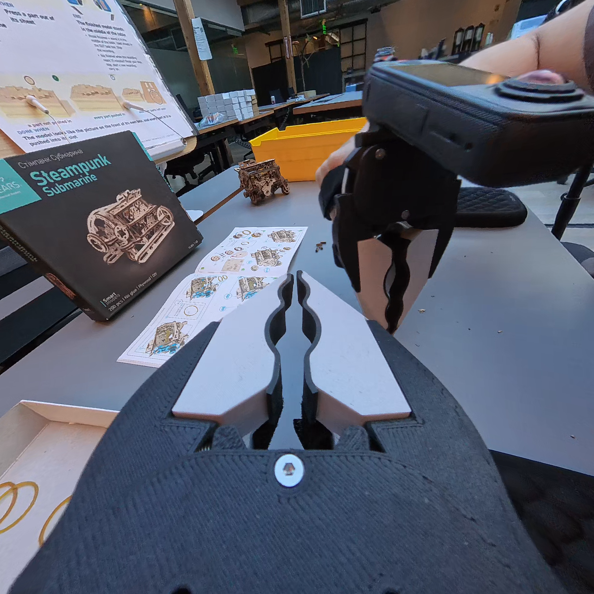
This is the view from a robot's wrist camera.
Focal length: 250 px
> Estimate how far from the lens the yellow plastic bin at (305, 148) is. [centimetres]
It's 59.1 cm away.
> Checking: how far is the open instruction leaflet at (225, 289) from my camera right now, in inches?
About 12.6 in.
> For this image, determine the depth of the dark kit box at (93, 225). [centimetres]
The camera is 28.9 cm from the dark kit box at (93, 225).
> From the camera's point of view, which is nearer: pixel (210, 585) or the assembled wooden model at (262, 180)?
It looks like pixel (210, 585) is nearer.
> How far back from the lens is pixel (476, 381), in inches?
I'd say 7.7 in.
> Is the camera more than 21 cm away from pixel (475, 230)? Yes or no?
Yes.
